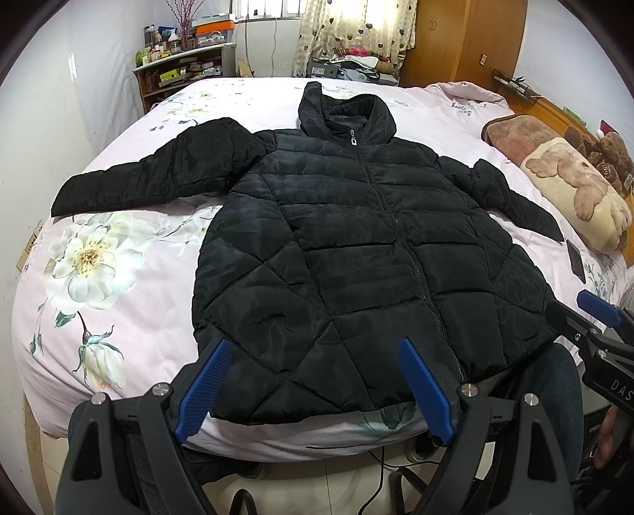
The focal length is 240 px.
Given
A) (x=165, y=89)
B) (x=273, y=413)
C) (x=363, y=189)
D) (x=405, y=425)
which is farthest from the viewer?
(x=165, y=89)

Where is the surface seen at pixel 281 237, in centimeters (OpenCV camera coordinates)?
(-3.7, -4.0, 27.9)

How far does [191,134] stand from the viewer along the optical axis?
0.33m

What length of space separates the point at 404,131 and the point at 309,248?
1.906ft

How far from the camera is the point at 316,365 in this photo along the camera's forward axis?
0.692ft

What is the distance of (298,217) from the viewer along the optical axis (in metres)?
0.31

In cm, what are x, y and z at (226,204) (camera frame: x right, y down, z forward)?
(-11.7, -9.3, 30.7)

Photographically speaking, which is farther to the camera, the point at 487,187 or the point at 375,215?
the point at 487,187

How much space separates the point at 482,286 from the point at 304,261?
23.7 cm

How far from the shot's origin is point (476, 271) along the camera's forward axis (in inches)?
11.05

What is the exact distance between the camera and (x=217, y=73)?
117.1 cm

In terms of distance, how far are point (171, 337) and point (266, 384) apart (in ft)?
0.42

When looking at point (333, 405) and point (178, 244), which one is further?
point (178, 244)

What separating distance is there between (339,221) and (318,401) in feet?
0.71

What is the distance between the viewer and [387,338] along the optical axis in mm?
229

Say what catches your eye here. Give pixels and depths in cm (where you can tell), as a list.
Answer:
- black quilted hooded jacket [357,246]: 29.3 cm
- wardrobe [464,40]
- pink floral bed [111,301]: 23.1 cm
- shelf [182,71]

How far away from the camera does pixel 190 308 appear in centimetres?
25.4

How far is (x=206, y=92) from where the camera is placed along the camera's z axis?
2.370ft
